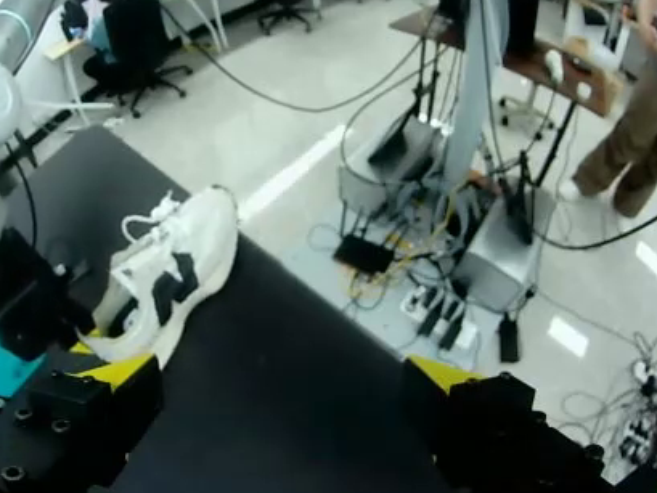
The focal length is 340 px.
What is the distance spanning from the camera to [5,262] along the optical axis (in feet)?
0.620

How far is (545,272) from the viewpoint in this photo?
1273 millimetres

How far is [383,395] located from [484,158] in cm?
95.6

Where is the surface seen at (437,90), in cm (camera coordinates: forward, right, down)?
(201.6, 75.7, -101.7)

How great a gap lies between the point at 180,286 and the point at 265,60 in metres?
2.607

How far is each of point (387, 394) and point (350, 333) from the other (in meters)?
0.094

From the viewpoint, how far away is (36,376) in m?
0.379

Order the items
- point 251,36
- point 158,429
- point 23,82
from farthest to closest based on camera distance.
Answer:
point 251,36 > point 23,82 > point 158,429

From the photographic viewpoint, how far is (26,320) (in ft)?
0.643

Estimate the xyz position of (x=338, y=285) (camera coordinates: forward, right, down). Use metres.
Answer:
(1.188, 0.035, 0.135)

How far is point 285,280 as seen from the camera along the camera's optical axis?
0.476 m

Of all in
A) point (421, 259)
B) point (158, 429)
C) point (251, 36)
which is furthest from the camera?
point (251, 36)

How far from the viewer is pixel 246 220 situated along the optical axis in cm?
152.3

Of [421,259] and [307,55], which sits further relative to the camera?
[307,55]

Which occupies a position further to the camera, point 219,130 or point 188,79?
point 188,79

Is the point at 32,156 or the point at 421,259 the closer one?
the point at 421,259

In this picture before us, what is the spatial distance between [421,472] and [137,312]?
15.70 inches

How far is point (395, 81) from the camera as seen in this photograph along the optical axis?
7.063ft

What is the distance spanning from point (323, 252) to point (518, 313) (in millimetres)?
786

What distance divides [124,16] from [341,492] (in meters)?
2.468

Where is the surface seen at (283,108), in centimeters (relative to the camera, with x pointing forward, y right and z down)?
(202.0, -27.1, -87.8)

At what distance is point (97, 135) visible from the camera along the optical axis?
74.5cm

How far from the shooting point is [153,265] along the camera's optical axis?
1.198ft
